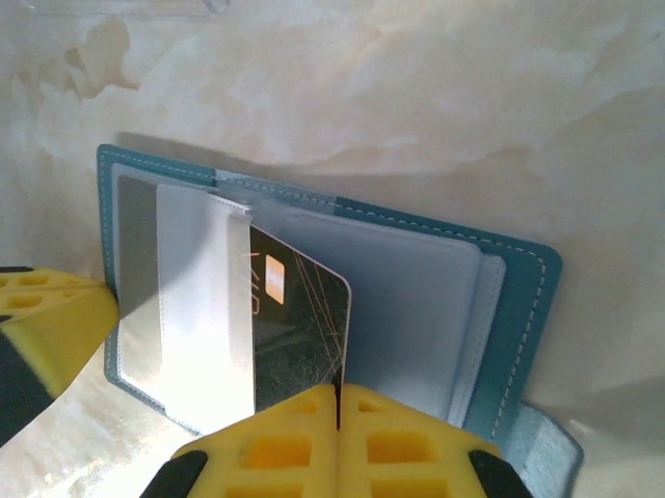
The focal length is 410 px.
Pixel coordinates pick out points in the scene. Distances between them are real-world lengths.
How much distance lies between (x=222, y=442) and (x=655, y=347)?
0.305ft

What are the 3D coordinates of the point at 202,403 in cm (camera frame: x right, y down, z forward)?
(-4.9, 5.7, 15.4)

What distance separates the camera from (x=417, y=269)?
4.20 inches

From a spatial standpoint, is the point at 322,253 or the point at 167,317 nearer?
the point at 322,253

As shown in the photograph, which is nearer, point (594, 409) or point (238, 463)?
point (238, 463)

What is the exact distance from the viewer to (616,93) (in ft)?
0.28

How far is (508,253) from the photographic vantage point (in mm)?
99

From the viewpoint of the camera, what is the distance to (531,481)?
0.11 meters

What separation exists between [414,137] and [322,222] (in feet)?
0.11

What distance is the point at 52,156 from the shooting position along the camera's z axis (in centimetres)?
18.1

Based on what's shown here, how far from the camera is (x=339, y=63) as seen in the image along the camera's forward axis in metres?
0.11

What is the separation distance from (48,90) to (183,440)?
161 millimetres

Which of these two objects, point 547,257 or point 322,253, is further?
point 322,253

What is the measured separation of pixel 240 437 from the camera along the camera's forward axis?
0.222 feet

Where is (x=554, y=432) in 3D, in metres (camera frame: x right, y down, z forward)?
(0.056, 0.045, 0.102)

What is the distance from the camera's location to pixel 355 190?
11.7 centimetres

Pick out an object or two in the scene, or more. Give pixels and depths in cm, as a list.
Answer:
- black card (301, 332): 11.2 cm
